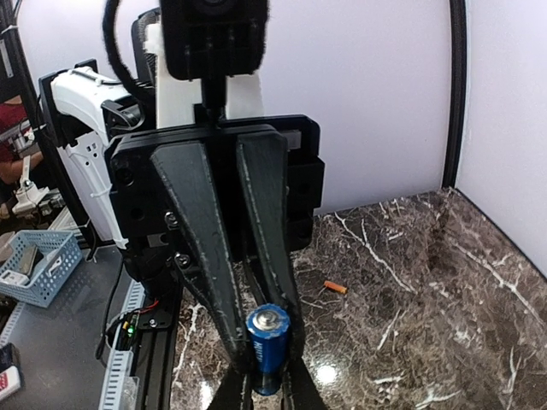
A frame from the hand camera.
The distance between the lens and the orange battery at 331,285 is 50 cm.
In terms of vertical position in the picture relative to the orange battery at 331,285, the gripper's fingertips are further down.
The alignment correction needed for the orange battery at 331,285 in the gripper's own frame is 11 cm right and 26 cm down.
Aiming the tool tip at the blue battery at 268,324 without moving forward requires 0 cm right and 3 cm up.
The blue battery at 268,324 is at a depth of 7 cm.
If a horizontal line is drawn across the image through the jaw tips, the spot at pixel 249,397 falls below it.
